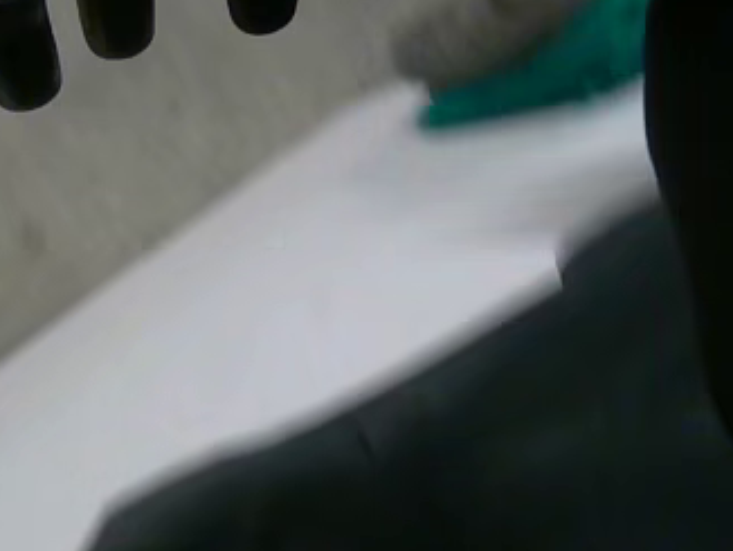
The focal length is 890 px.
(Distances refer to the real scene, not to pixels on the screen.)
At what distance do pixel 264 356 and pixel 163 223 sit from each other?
39.9cm

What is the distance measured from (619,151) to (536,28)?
0.122m

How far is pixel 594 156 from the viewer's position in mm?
549

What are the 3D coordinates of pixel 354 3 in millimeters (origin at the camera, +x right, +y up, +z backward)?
(-17, 307, -1040)

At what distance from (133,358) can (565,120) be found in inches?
13.23

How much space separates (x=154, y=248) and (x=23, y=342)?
15.8cm

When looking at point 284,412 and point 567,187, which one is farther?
point 567,187

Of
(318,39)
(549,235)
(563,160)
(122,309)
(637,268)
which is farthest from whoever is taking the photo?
(318,39)

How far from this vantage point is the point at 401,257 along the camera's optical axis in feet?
1.763

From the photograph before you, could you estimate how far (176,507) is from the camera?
1.213ft

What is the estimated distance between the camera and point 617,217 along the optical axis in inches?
18.18

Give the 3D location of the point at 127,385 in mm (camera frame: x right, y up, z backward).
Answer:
(-151, -70, -544)

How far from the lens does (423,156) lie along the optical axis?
70.5cm

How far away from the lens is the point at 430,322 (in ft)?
1.462

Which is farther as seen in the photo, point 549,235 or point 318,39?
point 318,39

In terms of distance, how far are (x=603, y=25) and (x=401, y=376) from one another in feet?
1.019

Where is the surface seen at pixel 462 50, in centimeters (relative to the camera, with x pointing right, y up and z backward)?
(6.8, 16.1, -66.7)

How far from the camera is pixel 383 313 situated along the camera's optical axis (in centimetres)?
47.6

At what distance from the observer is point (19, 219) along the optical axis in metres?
0.752

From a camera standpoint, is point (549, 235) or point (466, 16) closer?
point (549, 235)

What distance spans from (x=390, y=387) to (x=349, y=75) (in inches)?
27.14

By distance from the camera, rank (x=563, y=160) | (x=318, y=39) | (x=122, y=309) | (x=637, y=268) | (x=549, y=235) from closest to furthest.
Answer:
(x=637, y=268) < (x=549, y=235) < (x=563, y=160) < (x=122, y=309) < (x=318, y=39)

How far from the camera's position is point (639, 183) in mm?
490
